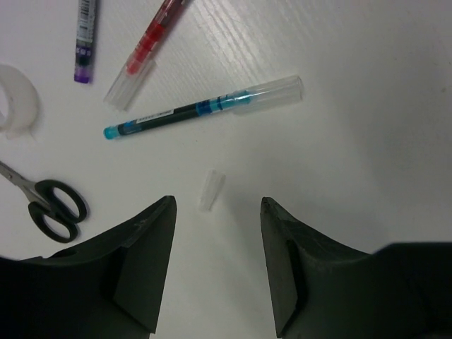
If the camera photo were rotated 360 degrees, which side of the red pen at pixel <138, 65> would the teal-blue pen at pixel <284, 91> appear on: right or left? right
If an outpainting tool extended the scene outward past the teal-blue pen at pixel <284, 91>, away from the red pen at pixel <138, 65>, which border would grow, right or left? right
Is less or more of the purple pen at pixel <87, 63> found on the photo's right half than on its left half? less
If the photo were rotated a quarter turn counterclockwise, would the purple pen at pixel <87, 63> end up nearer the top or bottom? bottom
